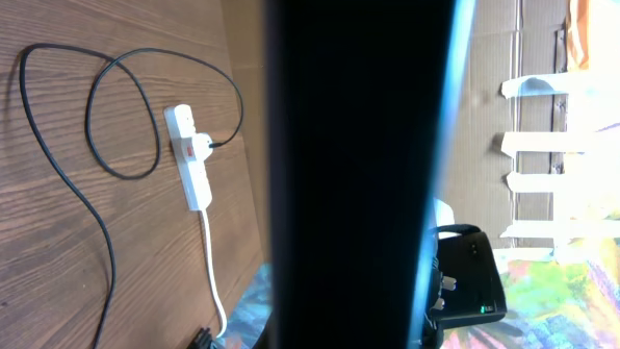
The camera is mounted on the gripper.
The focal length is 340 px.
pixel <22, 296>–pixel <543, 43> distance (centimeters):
106.2
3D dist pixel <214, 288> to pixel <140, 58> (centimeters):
47.6
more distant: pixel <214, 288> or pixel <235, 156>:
pixel <235, 156>
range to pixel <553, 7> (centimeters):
77.7
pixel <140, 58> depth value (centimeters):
57.1
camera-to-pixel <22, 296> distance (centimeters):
35.0
